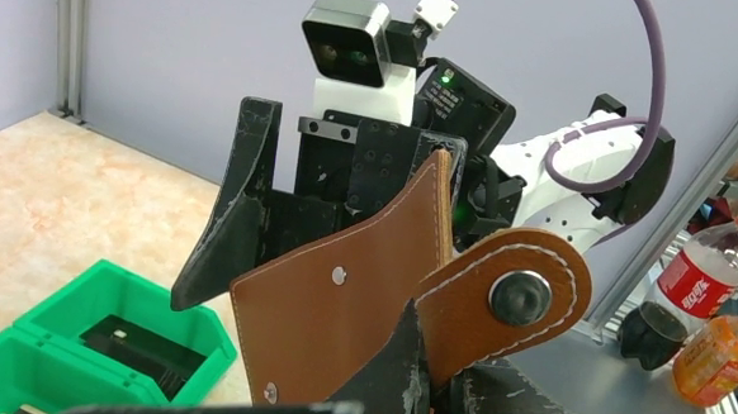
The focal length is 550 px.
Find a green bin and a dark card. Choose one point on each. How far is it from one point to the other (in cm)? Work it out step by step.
Green bin: pixel (86, 303), depth ≈ 59.5 cm
Dark card: pixel (145, 347), depth ≈ 61.5 cm
Offset in the image plane ≈ 7.5 cm
Depth offset = 61.5 - 59.5 = 2.0 cm
Straight-line distance = sqrt(offset in the image plane^2 + depth offset^2) = sqrt(7.5^2 + 2.0^2) = 7.8 cm
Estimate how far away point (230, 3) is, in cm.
82.6
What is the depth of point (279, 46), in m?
0.85
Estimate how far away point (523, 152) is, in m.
0.49
